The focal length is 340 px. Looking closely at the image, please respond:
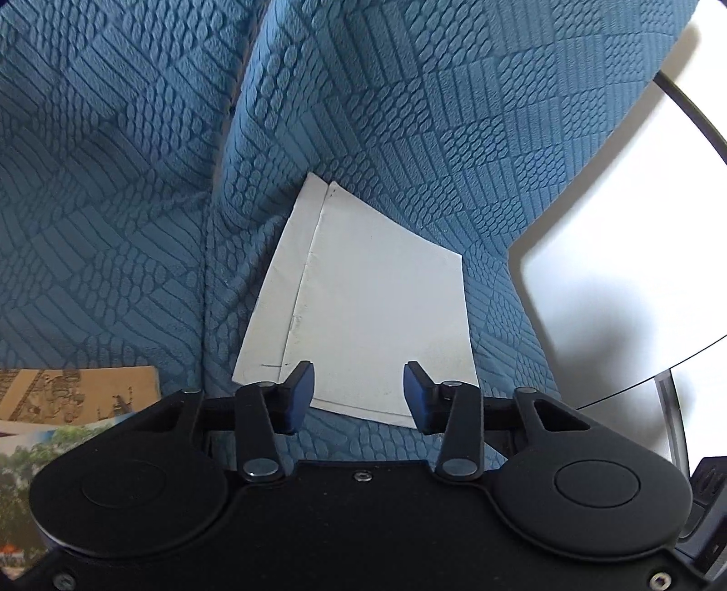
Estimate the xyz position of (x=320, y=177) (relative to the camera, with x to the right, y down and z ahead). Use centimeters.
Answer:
(-3.7, -9.9, 29.4)

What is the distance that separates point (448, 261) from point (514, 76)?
20.5cm

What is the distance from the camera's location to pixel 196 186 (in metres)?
0.25

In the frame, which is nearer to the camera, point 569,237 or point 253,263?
point 253,263

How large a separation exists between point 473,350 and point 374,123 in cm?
22.3

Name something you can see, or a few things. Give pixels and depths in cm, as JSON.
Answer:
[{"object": "flat white paper sheets", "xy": [373, 309], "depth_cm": 27.7}]

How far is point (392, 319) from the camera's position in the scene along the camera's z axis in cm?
28.2

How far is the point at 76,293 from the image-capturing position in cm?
17.3

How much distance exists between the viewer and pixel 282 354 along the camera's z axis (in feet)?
0.73

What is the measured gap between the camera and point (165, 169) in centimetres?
23.2

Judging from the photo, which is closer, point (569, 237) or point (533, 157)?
point (533, 157)

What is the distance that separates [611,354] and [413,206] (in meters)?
0.34

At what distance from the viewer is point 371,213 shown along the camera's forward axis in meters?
0.33

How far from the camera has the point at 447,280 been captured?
342mm

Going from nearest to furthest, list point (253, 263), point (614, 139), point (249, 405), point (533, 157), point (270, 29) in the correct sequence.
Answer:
1. point (249, 405)
2. point (270, 29)
3. point (253, 263)
4. point (533, 157)
5. point (614, 139)

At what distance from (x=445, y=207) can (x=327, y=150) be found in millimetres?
146

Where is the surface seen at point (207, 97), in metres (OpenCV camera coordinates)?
(-0.109, -0.135, 0.196)

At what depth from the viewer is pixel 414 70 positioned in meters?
0.20
